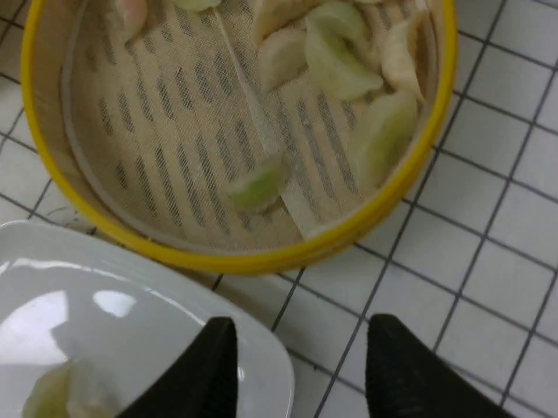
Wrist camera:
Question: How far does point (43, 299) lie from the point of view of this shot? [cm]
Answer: roughly 35.7 cm

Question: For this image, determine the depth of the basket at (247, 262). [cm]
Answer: roughly 28.4 cm

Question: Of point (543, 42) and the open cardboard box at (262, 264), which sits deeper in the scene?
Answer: no open cardboard box in this image

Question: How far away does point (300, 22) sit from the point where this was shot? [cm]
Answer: roughly 33.5 cm

